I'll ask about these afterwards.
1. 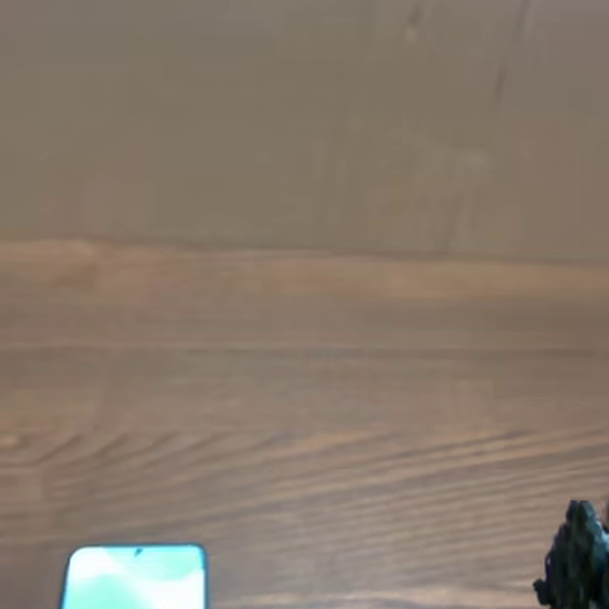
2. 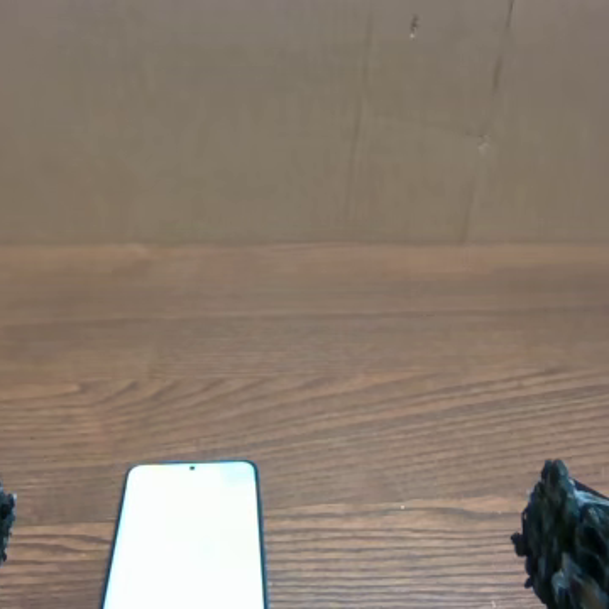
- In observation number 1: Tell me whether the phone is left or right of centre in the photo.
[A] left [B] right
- [A] left
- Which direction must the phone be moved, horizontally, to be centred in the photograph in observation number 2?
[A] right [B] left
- [A] right
